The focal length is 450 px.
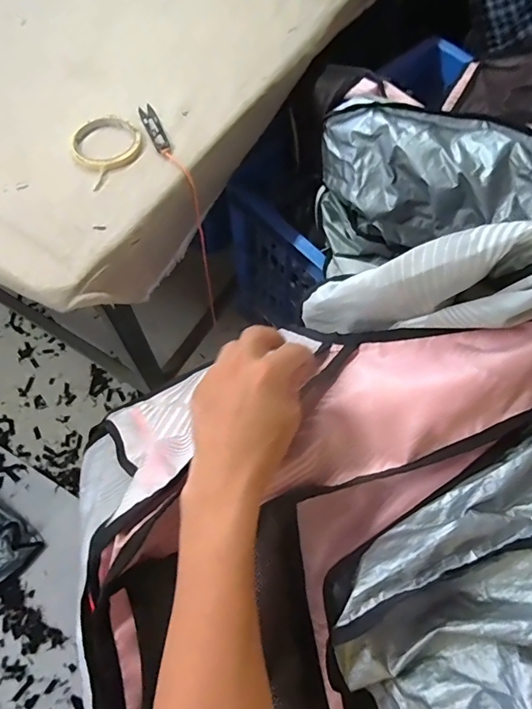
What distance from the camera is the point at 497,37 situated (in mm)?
1121

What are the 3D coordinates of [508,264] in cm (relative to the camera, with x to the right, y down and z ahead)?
(21.1, -7.8, 39.4)

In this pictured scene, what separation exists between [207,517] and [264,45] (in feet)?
2.207

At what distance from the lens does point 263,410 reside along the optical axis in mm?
334

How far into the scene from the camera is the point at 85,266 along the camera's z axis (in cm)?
51.9

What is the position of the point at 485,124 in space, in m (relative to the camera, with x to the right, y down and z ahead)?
(0.268, -0.280, 0.554)

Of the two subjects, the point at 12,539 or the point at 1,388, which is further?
the point at 1,388

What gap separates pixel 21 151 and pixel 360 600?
647 millimetres

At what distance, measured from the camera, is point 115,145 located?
58.8 cm

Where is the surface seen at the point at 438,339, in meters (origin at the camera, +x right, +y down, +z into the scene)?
(0.160, -0.014, 0.421)

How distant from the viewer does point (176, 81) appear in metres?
0.647

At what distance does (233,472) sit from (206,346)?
0.994 metres

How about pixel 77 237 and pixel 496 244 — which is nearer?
pixel 496 244

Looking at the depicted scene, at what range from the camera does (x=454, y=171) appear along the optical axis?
0.543m

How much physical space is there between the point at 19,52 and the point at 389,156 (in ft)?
1.897

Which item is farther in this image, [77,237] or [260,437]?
[77,237]

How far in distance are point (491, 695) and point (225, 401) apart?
0.878 ft

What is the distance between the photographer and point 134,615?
0.367 meters

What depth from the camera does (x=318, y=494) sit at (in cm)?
40.5

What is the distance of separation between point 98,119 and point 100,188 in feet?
0.367

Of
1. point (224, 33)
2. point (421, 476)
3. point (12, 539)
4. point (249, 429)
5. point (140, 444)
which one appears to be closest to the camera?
point (249, 429)

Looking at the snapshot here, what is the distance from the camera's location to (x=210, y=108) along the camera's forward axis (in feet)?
2.052

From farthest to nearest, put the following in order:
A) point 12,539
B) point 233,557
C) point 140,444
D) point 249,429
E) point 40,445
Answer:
point 40,445
point 12,539
point 140,444
point 249,429
point 233,557
